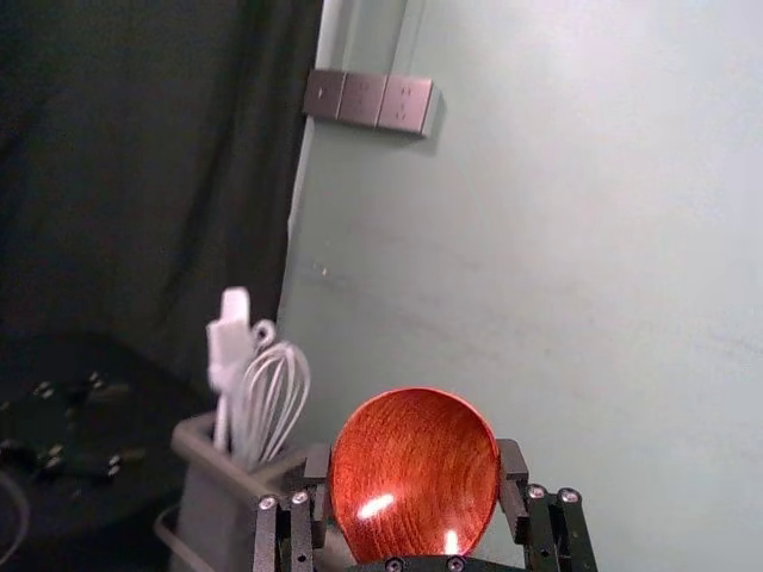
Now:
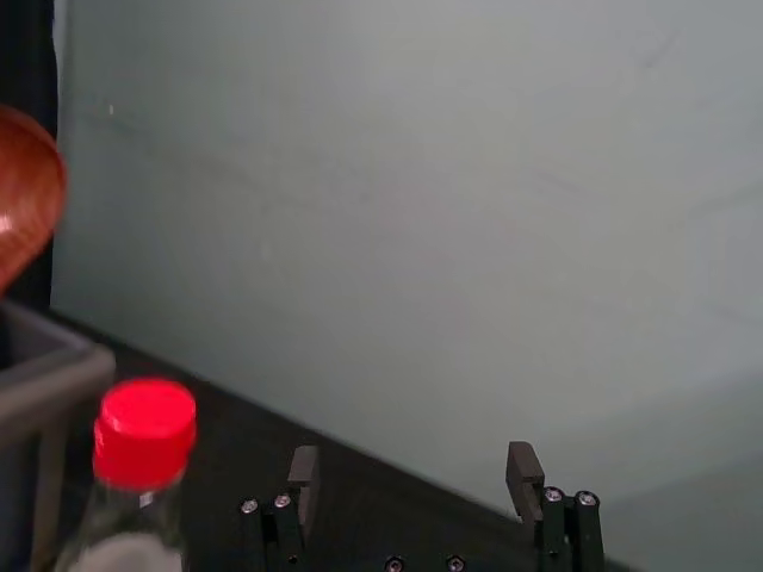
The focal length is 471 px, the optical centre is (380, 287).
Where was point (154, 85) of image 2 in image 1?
[362, 253]
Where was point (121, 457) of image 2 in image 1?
out of view
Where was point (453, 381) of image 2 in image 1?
[645, 535]
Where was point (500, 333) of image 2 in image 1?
[696, 489]
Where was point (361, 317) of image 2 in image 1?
[545, 460]
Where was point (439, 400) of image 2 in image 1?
[630, 553]
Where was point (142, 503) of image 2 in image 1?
out of view
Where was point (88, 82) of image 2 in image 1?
[310, 250]
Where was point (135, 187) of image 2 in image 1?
[339, 332]
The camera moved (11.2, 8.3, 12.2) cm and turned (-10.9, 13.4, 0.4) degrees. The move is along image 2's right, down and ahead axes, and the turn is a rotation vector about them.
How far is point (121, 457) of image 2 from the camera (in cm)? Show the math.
Match in image 1: out of view, so can't triangulate
Estimated depth ≈ 14.7 cm
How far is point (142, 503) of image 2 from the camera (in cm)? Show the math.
Match in image 1: out of view, so can't triangulate
Estimated depth ≈ 15.7 cm
